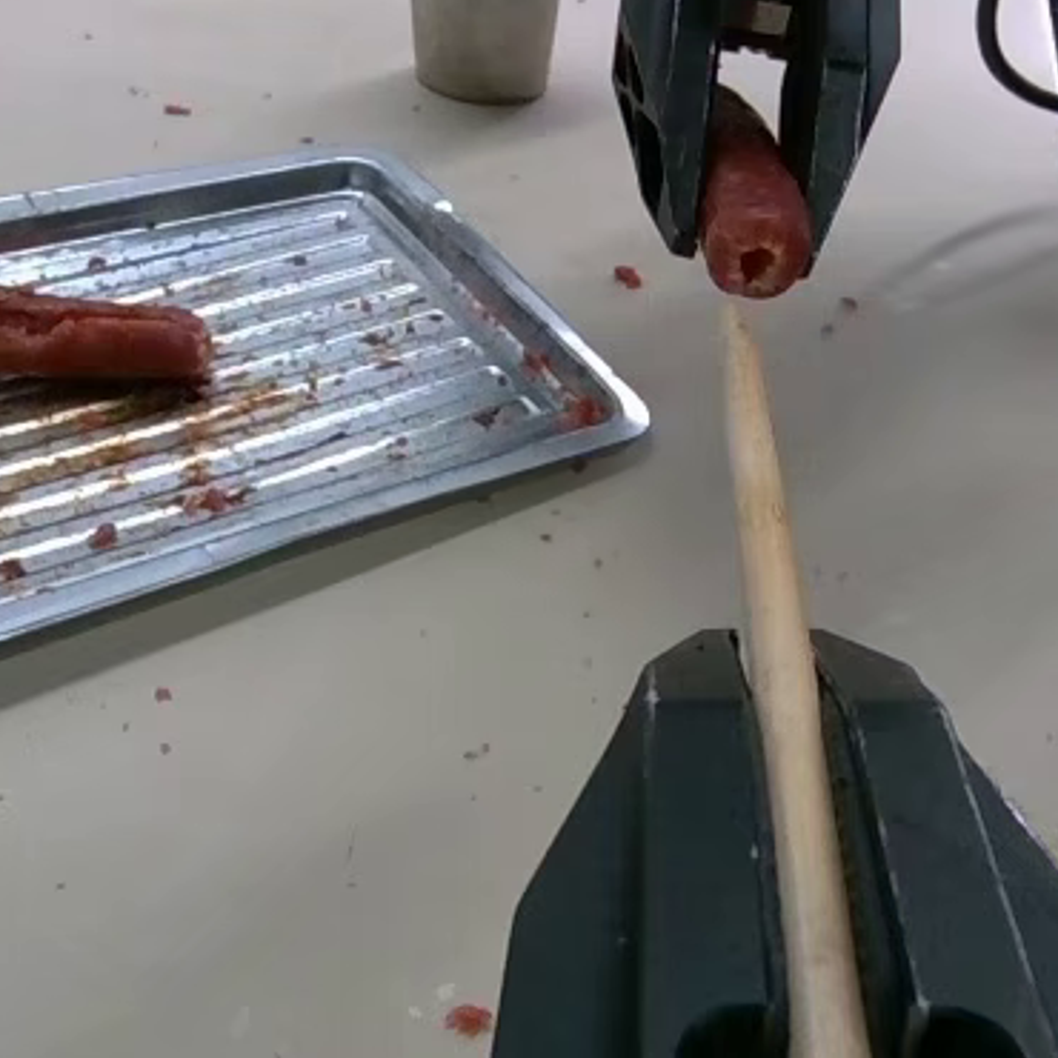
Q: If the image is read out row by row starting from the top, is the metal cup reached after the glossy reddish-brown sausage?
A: no
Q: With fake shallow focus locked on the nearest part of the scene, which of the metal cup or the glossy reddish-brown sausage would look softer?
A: the metal cup
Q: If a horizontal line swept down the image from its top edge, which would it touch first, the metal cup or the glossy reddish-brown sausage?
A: the metal cup
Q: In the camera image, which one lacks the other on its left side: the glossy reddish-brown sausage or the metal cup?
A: the metal cup
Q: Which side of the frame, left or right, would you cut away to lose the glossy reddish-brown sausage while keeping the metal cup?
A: right
